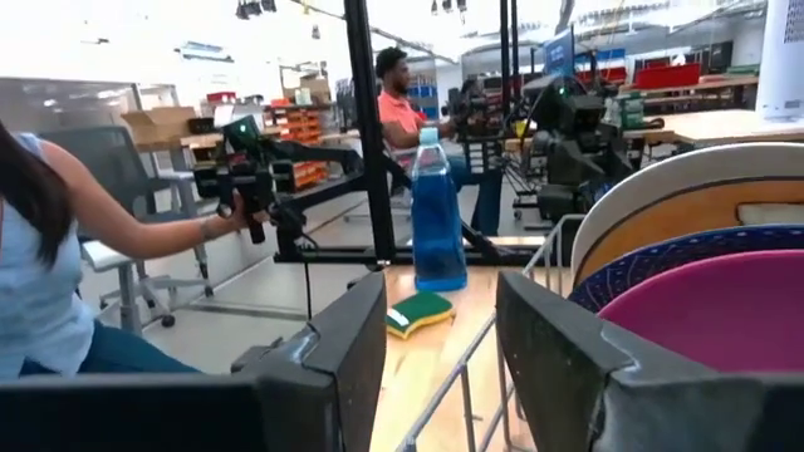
### What advance is still needed to bring the fingertips level with the blue plate located at [662, 256]?
8.7 cm.

### What's the horizontal offset of the blue plate located at [662, 256] from the tool tip in this view?
11.8 cm to the right.

